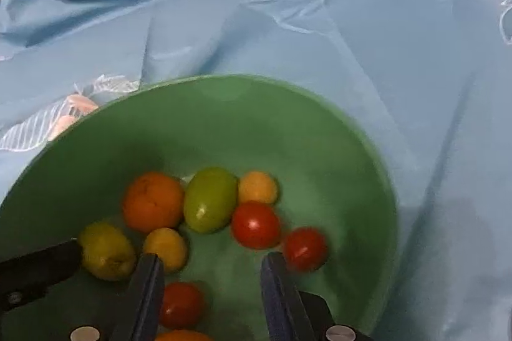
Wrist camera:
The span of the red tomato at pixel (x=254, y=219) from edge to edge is 2.9 cm.
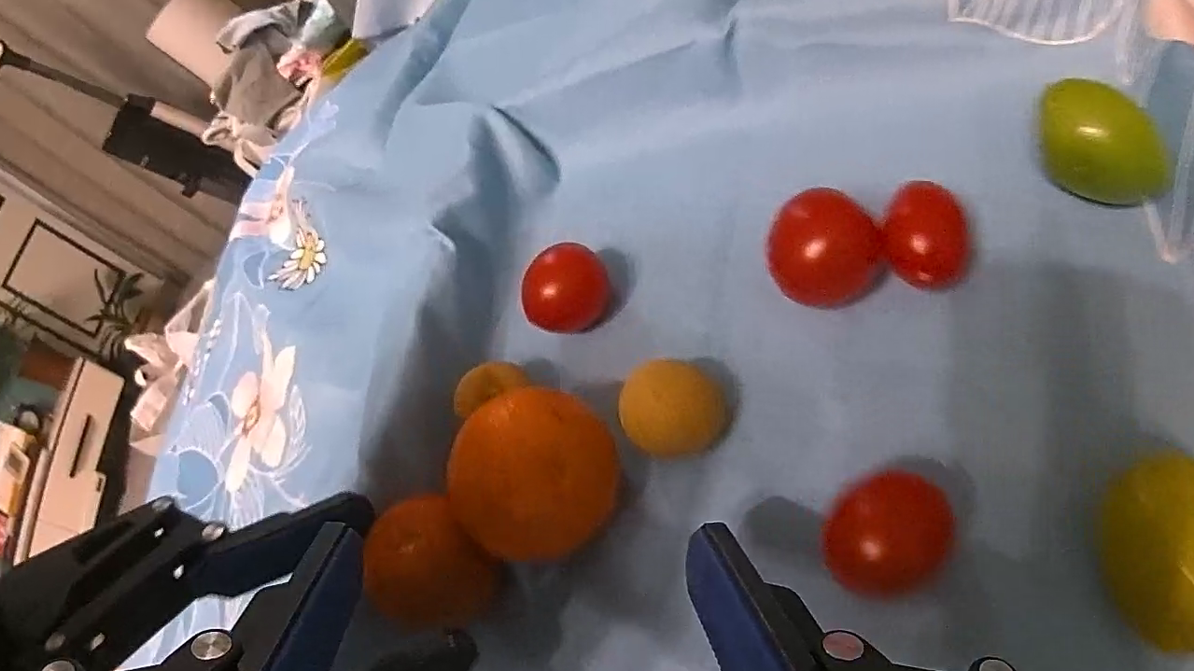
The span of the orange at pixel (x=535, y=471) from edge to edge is 4.5 cm.
